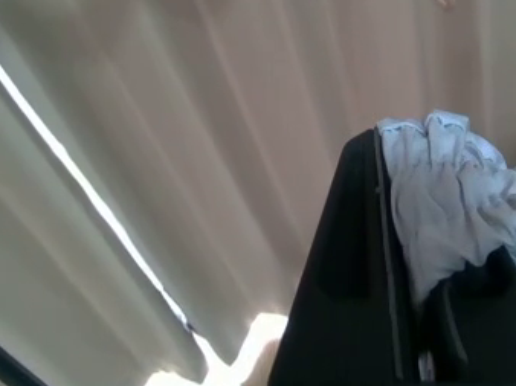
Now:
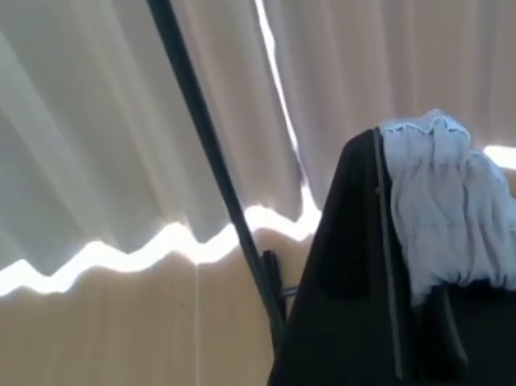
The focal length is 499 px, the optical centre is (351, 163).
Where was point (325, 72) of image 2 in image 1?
[190, 237]
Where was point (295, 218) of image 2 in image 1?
[200, 380]
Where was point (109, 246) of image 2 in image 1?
out of view
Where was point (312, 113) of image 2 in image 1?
[187, 279]
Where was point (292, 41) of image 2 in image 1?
[143, 224]
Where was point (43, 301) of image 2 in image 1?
out of view
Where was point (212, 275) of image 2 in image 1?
out of view
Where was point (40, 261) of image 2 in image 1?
out of view
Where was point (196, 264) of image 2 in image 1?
out of view
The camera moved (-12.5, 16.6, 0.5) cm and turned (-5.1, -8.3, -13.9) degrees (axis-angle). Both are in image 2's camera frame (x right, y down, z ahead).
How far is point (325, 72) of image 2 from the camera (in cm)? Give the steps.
Same point in image 1: (190, 237)
Lens distortion: small
Without the rotation = (190, 237) rotated by (5.1, 8.3, 13.9) degrees = (260, 160)
Disparity in y = 160 - 72 = 88 px
Pixels from centre = 160 - 163 = -3 px
Depth = (focal length · move down - pixels from centre · move ahead) / disparity = (499 · 16.6 - (-3) · 0.5) / 88 = (8283.4 - (-1.5)) / 88 = 8284.9 / 88 = 94.1 cm
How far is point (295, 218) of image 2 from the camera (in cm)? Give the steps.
Same point in image 1: (200, 380)
Lens distortion: small
Without the rotation = (200, 380) rotated by (5.1, 8.3, 13.9) degrees = (240, 292)
Disparity in y = 292 - 218 = 74 px
Pixels from centre = 292 - 163 = 129 px
Depth = (focal length · move down - pixels from centre · move ahead) / disparity = (499 · 16.6 - 129 · 0.5) / 74 = (8283.4 - 64.5) / 74 = 8218.9 / 74 = 111.1 cm
